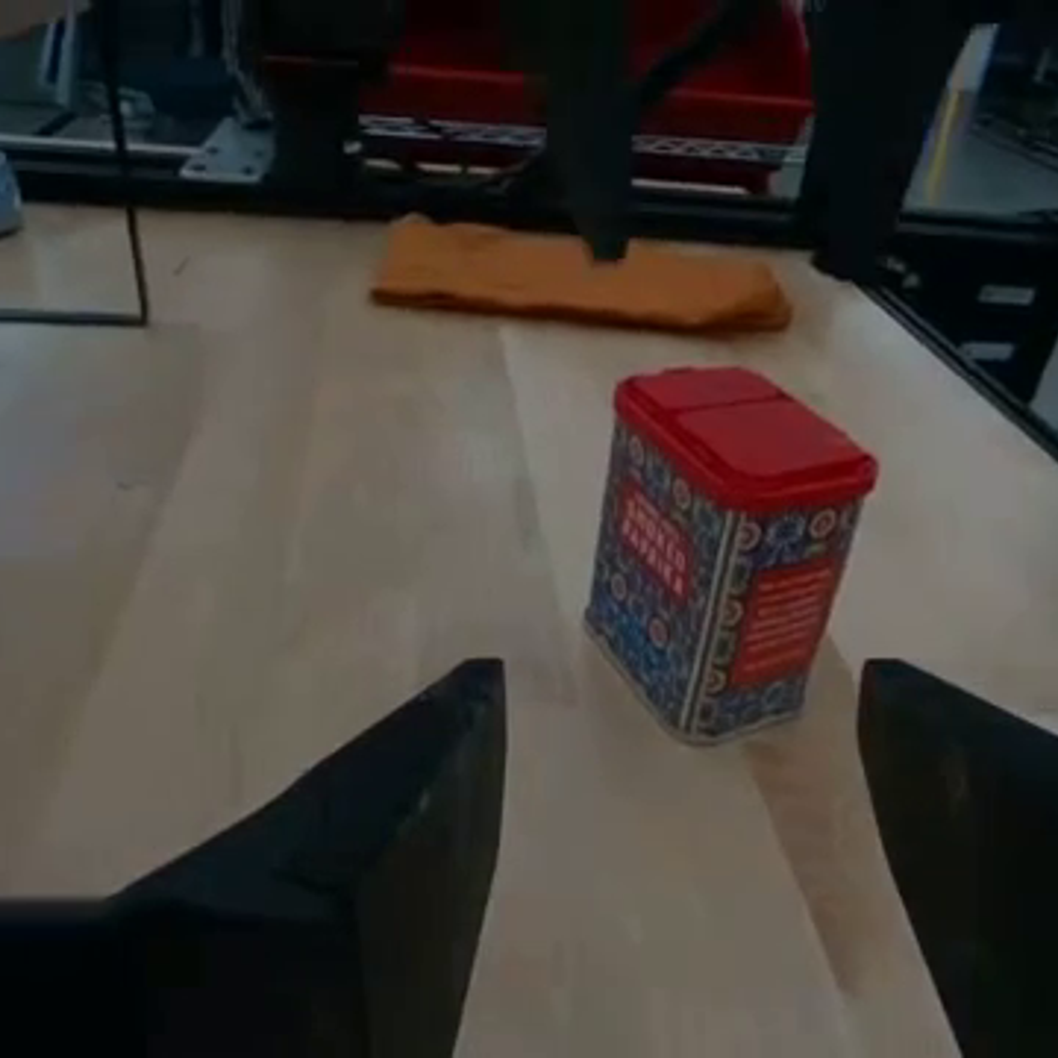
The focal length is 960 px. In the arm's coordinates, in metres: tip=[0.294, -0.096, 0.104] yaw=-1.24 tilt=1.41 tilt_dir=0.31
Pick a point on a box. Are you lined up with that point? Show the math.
Box: pixel (742, 480)
Spot straight below the gripper: below the image
Error right in the image ~ 0.025 m
Error up in the image ~ 0.111 m
Image right, in the arm's axes = (cos(yaw), sin(yaw)) = (cos(-1.24), sin(-1.24)) = (0.325, -0.946)
Image up, in the arm's axes = (-sin(yaw), cos(yaw)) = (0.946, 0.325)
Move = error right * image right + error up * image up = 0.025 * (0.325, -0.946) + 0.111 * (0.946, 0.325) = (0.113, 0.012) m
Target = tip + move = (0.294, -0.096) + (0.113, 0.012) = (0.407, -0.084) m
Distance to move = sqrt(0.113**2 + 0.012**2) = 0.114 m
Lined up (within 0.02 m)? 0.114 >= 0.02, so no
